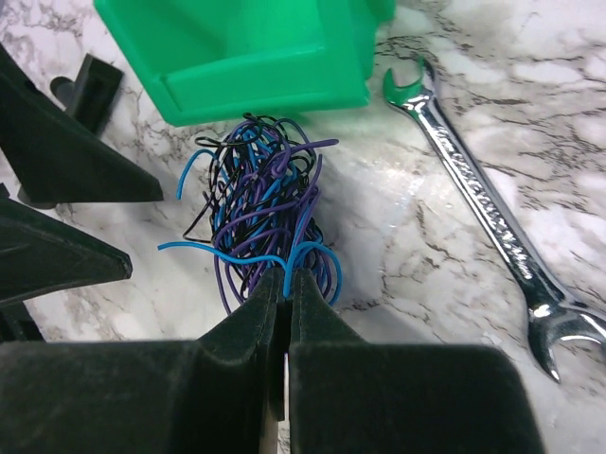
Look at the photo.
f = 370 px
| the spot at 211,308/the spot at 16,277 farther from lens | the spot at 211,308 |
| camera depth of the silver open-ended wrench located at 483,203 | 15.3 centimetres |
| farther item, the spot at 382,106 vs the spot at 545,223 | the spot at 382,106 |
| distance camera to the spot at 452,127 | 16.2 centimetres |
| more distant: the spot at 566,84 or the spot at 360,137 | the spot at 360,137 |
| distance between the silver open-ended wrench located at 483,203 and the spot at 16,277 | 19.6 centimetres |
